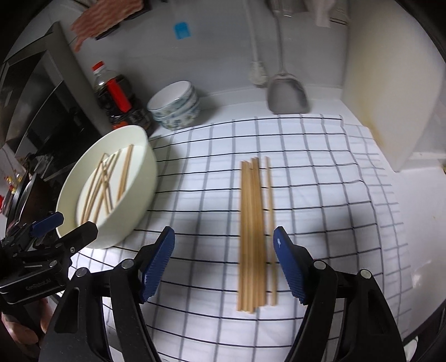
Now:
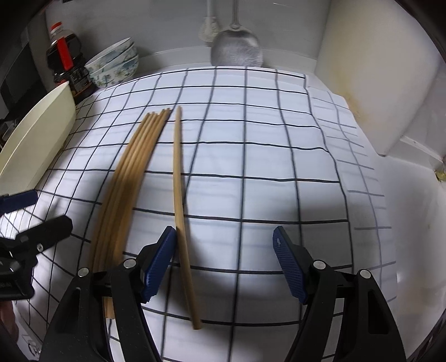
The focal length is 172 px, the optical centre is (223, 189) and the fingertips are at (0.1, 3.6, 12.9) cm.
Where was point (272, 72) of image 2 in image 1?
[319, 118]
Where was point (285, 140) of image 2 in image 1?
[338, 178]
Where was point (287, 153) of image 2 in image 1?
[341, 187]
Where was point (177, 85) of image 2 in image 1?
[253, 134]
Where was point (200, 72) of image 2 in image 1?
[267, 121]
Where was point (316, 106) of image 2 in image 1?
[351, 143]
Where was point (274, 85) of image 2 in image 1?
[322, 129]
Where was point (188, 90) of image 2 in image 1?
[263, 138]
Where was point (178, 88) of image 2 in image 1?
[255, 136]
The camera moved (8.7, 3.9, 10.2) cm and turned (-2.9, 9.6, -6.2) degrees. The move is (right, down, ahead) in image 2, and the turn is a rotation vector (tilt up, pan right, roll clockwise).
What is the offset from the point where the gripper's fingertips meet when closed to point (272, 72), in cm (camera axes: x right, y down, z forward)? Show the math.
In image 1: (319, 118)
Lens distortion: too large to triangulate
Depth by eye ≈ 21.2 cm
Right of the camera ≈ 7.5 cm
Down from the camera ≈ -18.2 cm
Offset = (right, down, depth) − fingertips = (7.5, -18.2, 21.2) − (0.1, 3.6, 12.9) = (7.4, -21.8, 8.3) cm
Between the fingers? no
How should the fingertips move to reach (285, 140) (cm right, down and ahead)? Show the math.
In image 1: (338, 178)
Lens distortion: too large to triangulate
Depth by eye ≈ 16.7 cm
Right of the camera ≈ 6.4 cm
Down from the camera ≈ -5.1 cm
Offset = (right, down, depth) − fingertips = (6.4, -5.1, 16.7) − (0.1, 3.6, 12.9) = (6.3, -8.7, 3.8) cm
Between the fingers? no
